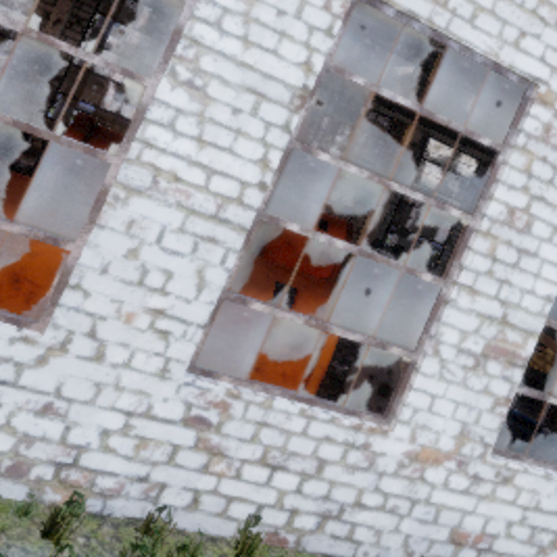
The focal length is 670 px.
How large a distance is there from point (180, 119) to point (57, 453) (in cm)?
401

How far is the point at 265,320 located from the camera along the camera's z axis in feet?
39.0

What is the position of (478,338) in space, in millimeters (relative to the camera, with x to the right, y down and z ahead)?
(2823, 822, 9349)

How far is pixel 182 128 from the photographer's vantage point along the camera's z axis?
789 cm

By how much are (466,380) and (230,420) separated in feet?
10.4

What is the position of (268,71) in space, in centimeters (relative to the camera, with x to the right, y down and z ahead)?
(-12, -247, 782)

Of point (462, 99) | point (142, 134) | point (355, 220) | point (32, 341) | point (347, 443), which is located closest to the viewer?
point (142, 134)

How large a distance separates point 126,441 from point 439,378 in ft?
13.0

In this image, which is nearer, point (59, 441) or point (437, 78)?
point (59, 441)

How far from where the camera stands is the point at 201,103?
7828 millimetres

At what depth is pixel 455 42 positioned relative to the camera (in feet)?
26.8

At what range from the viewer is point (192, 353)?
8.72 metres

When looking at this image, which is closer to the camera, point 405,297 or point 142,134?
point 142,134

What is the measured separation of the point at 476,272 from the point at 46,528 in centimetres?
566

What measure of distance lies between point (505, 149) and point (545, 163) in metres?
0.62

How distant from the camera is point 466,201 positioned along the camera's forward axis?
28338 millimetres

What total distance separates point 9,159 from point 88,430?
1474 centimetres

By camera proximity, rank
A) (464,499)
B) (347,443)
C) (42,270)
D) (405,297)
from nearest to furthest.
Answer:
(347,443) < (464,499) < (42,270) < (405,297)

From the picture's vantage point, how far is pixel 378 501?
32.1ft

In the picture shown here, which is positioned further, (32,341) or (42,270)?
(42,270)

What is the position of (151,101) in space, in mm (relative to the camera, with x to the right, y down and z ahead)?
(-1424, -2082, 7889)

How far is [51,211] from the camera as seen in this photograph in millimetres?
11157

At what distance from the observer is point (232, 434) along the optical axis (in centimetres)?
912
